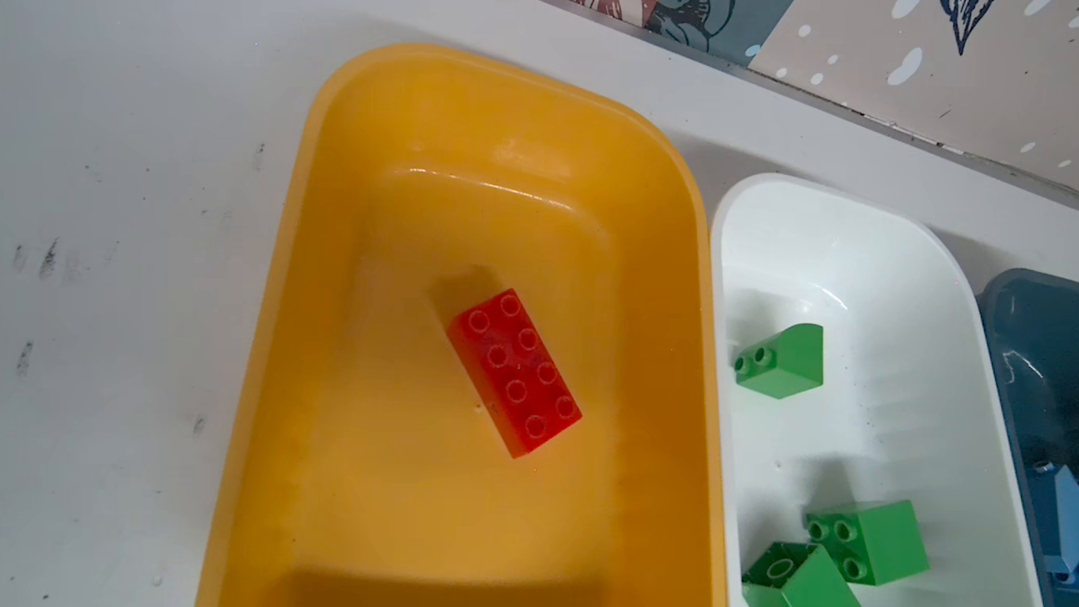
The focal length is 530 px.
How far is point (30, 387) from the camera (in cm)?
19.3
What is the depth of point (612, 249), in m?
0.28
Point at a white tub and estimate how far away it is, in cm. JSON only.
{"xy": [897, 430], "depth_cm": 29.9}
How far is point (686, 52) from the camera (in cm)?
38.5
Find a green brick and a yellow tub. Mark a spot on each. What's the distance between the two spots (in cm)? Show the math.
Green brick: at (797, 594), depth: about 23.1 cm
Yellow tub: at (494, 600), depth: about 22.0 cm
Offset across the image: about 13.2 cm
Depth offset = 23.1 - 22.0 = 1.1 cm
Total distance = sqrt(offset across the image^2 + depth offset^2) = sqrt(13.2^2 + 1.1^2) = 13.2 cm
